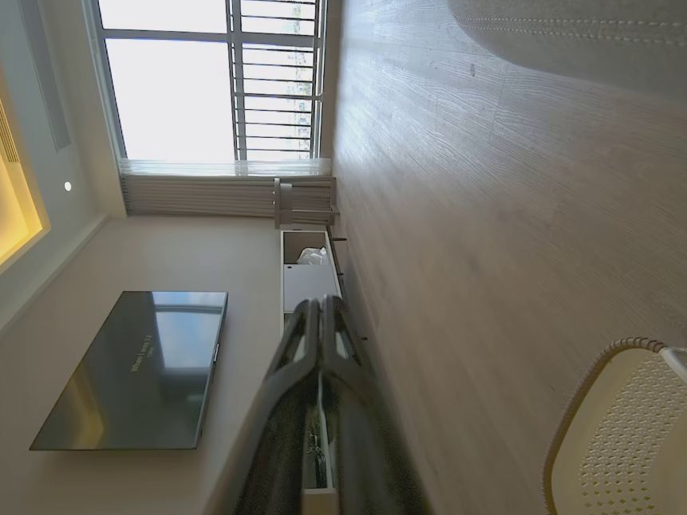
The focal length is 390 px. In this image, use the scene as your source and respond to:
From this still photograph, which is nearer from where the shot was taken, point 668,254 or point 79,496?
point 668,254

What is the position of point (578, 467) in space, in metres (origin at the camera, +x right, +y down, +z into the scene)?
(0.271, 0.243, 0.475)

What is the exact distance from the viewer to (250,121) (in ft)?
11.414

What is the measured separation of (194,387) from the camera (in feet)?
6.283

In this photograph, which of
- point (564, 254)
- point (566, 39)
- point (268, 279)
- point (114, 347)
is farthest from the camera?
point (268, 279)

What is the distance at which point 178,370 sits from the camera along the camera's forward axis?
6.542 ft

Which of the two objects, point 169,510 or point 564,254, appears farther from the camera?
point 169,510

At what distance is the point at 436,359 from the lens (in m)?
1.298

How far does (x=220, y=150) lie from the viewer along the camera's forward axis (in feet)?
11.656

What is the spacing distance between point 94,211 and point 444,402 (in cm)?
347.8

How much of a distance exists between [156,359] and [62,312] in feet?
3.014

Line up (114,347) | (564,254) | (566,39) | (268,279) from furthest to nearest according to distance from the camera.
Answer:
(268,279) → (114,347) → (564,254) → (566,39)

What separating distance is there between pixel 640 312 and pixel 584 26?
1.629 ft

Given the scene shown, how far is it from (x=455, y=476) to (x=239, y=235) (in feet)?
8.496

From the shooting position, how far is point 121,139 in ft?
11.032

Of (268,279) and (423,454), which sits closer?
(423,454)

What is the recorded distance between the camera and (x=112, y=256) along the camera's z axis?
2982mm

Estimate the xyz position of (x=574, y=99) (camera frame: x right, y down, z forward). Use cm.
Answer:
(38.2, -26.3, 66.6)

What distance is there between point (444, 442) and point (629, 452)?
0.861m

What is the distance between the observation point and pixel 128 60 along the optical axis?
3.051 m

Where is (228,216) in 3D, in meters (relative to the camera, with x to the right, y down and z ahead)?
(-1.072, -0.382, 3.623)

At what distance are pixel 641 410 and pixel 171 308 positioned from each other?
2398 millimetres

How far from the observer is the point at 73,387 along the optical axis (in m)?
1.863
